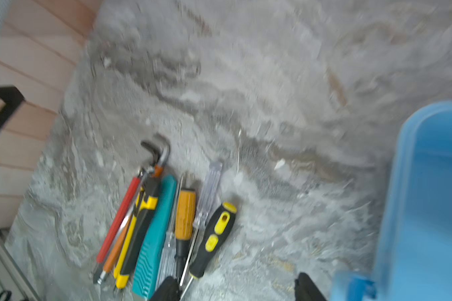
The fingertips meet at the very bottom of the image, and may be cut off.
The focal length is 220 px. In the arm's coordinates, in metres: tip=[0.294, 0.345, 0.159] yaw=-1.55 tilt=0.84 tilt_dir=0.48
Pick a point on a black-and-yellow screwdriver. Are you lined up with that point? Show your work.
Black-and-yellow screwdriver: at (223, 218)
Spot straight below the gripper: (294, 251)
Gap right in the picture ≈ -0.068 m
Gap up in the picture ≈ 0.031 m
Picture right, in the arm's axes = (cos(yaw), sin(yaw)) = (cos(-1.55), sin(-1.55)) = (0.021, -1.000)
Picture up, in the arm's axes = (-sin(yaw), cos(yaw)) = (1.000, 0.021)
Move = gap right * picture right + gap up * picture up = -0.068 * (0.021, -1.000) + 0.031 * (1.000, 0.021) = (0.030, 0.069) m
New position = tip + move = (0.294, 0.345) + (0.030, 0.069) = (0.324, 0.414) m
Length of the move = sqrt(0.030^2 + 0.069^2) = 0.075 m
Lined up (within 0.02 m)? 0.075 >= 0.02, so no
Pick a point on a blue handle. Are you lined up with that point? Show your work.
Blue handle: at (145, 274)
Spot straight below the gripper: (294, 251)
Gap right in the picture ≈ -0.180 m
Gap up in the picture ≈ -0.031 m
Picture right, in the arm's axes = (cos(yaw), sin(yaw)) = (cos(-1.55), sin(-1.55)) = (0.021, -1.000)
Picture up, in the arm's axes = (-sin(yaw), cos(yaw)) = (1.000, 0.021)
Move = gap right * picture right + gap up * picture up = -0.180 * (0.021, -1.000) + (-0.031) * (1.000, 0.021) = (-0.035, 0.179) m
New position = tip + move = (0.294, 0.345) + (-0.035, 0.179) = (0.259, 0.524) m
Length of the move = sqrt((-0.035)^2 + 0.179^2) = 0.182 m
Lined up (within 0.02 m)? 0.182 >= 0.02, so no
